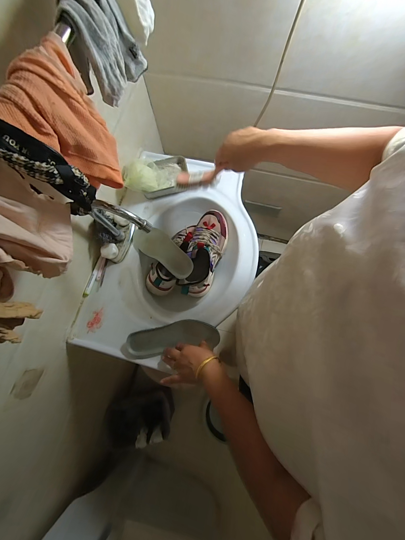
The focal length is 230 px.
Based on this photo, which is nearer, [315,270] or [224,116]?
[315,270]

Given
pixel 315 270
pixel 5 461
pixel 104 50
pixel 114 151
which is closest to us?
pixel 315 270

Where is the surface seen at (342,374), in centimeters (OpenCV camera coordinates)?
(10.3, 7.7, 16.6)

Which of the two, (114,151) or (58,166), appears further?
(114,151)

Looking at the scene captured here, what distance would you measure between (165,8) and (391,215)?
0.651m

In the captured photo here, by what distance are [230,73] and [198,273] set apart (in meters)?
0.505

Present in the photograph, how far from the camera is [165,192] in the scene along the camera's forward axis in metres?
0.661

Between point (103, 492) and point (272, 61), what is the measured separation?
1.367m

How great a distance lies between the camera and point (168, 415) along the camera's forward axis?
0.939 metres

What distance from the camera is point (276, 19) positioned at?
0.447m

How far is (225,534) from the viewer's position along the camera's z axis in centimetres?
80.9

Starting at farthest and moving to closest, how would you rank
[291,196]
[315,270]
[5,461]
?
[291,196] → [5,461] → [315,270]

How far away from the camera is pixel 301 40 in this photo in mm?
471

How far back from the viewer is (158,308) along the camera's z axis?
60.6 cm

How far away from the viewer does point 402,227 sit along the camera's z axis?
0.487 feet

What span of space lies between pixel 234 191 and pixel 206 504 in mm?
1203

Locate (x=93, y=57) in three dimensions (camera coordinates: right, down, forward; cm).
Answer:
(-14.5, -28.3, 30.0)

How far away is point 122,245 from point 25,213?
366 millimetres

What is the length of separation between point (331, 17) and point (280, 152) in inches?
12.89

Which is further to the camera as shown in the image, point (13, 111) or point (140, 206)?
point (140, 206)

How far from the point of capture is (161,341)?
54.8 cm

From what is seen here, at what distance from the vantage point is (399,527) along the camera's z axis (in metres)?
0.119

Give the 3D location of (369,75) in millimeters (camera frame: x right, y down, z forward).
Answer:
(371, -433, 502)
